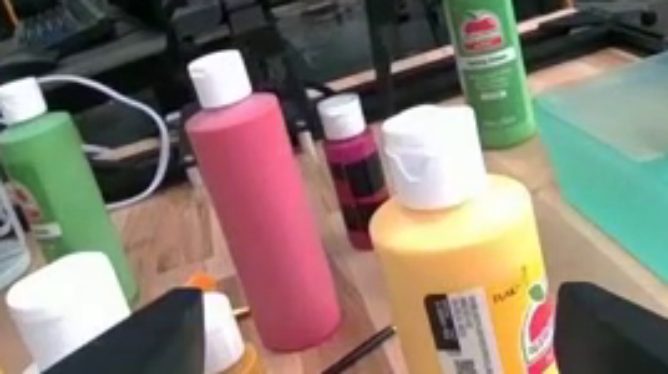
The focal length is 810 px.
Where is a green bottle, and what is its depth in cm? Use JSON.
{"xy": [43, 163], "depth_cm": 50.2}
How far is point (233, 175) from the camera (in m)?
0.404
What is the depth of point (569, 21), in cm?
81.5
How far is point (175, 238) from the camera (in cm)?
63.7
